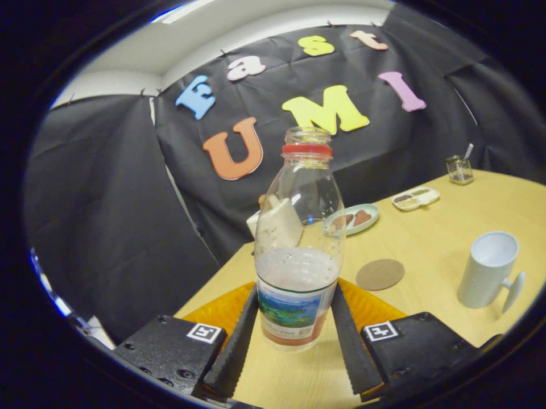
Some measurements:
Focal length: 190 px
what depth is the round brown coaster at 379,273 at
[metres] 0.282 m
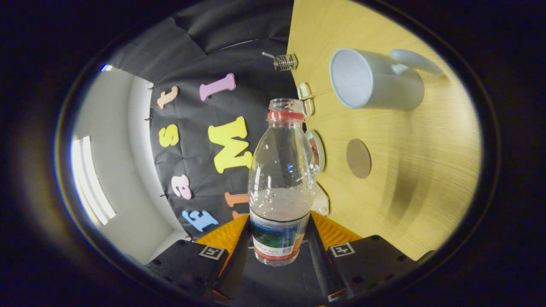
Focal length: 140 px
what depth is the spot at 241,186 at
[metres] 0.890 m
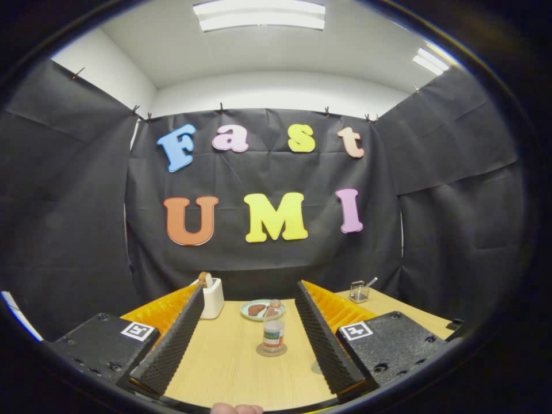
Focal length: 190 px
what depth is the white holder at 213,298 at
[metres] 0.620 m
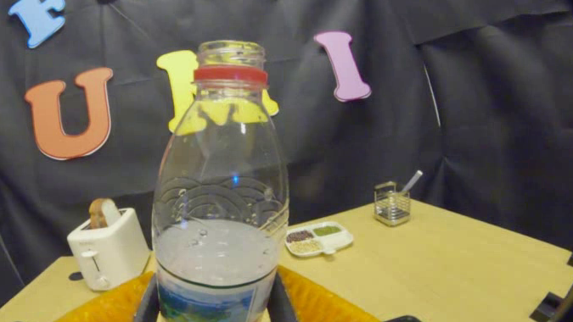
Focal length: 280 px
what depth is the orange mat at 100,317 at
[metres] 0.074 m
